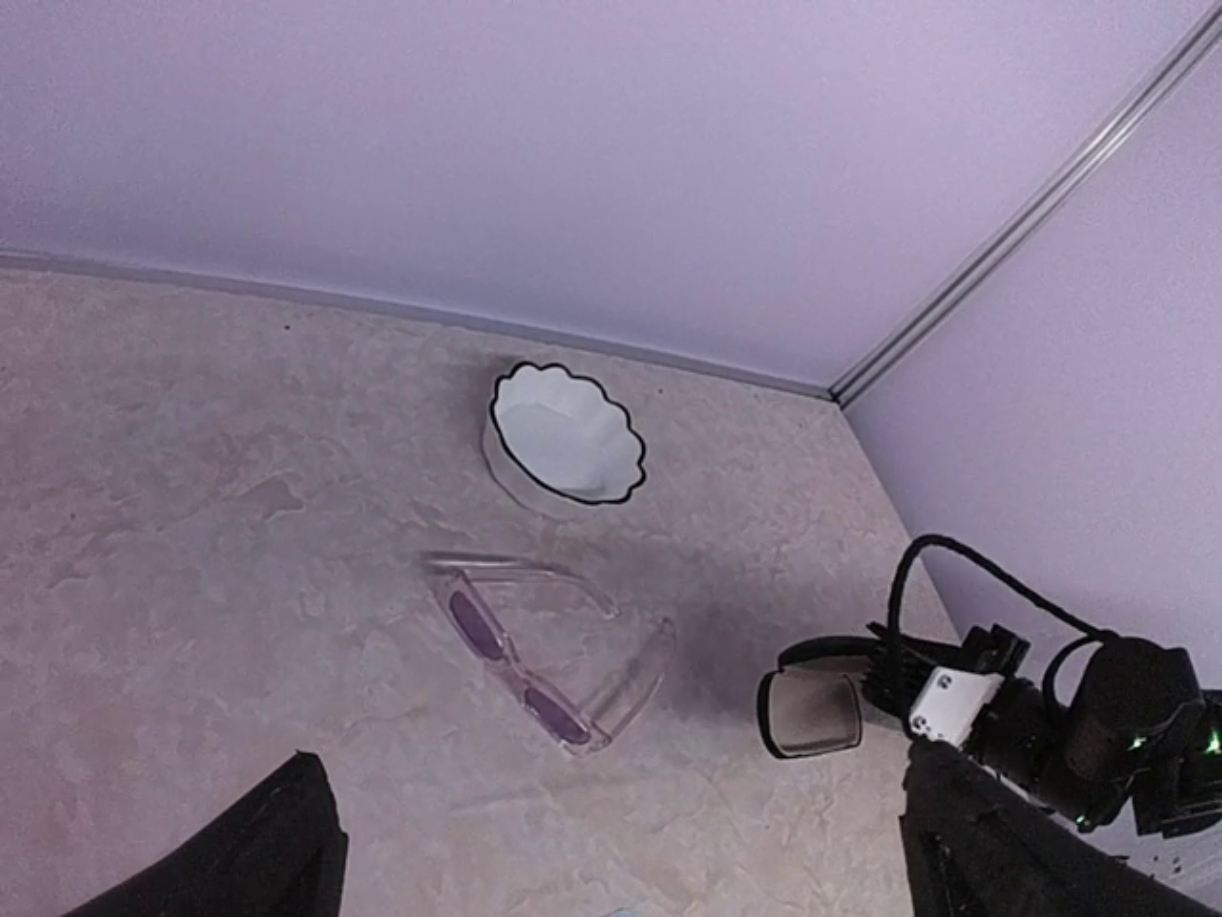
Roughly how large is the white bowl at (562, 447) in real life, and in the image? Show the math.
Physical span: about 13.9 cm
Opposite edges: (497, 381), (620, 504)
Span in pixels = sqrt((620 - 497)^2 + (504 - 381)^2) = 174 px
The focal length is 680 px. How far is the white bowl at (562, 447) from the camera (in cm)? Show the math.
Distance from the camera = focal length * physical span / span in pixels = 680 * 13.9 / 174 = 54.3 cm
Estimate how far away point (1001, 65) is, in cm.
54.8
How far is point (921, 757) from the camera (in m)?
0.092
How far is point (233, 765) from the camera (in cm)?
29.5
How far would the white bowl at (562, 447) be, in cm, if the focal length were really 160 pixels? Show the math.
Distance from the camera = focal length * physical span / span in pixels = 160 * 13.9 / 174 = 12.8 cm
